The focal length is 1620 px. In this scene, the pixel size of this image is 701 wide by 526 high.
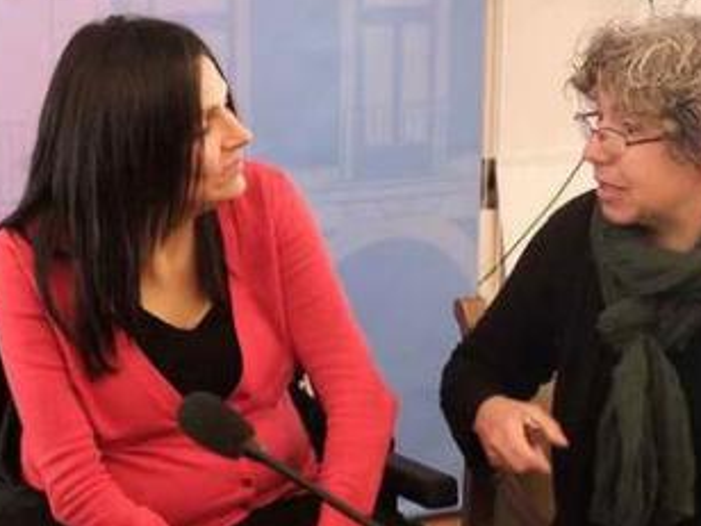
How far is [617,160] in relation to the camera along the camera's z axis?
77.1 inches

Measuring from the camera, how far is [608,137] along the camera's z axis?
1966mm

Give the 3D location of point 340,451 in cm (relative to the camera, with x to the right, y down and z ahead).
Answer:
(-1, 24, 207)

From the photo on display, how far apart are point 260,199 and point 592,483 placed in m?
0.54

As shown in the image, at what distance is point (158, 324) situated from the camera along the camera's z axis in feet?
6.53

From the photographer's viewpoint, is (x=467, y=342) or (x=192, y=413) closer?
(x=192, y=413)

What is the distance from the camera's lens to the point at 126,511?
6.16 ft

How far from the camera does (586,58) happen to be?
79.2 inches

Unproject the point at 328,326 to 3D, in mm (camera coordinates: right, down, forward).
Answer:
(-29, 82, 2107)

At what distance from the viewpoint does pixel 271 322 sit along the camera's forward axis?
6.82ft

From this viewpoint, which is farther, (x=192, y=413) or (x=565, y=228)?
(x=565, y=228)

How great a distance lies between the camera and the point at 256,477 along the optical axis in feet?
6.65

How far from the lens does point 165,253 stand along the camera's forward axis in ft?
6.66

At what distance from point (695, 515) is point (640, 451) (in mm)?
127

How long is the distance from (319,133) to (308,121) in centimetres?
3

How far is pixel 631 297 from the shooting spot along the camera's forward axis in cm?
197

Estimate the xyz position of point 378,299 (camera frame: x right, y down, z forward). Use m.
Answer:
(0.05, 0.07, 3.19)

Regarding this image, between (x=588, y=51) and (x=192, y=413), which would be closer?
(x=192, y=413)

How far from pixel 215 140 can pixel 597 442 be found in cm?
58

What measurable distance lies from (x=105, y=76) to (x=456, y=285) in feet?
4.75

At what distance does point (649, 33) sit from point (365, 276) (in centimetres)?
128
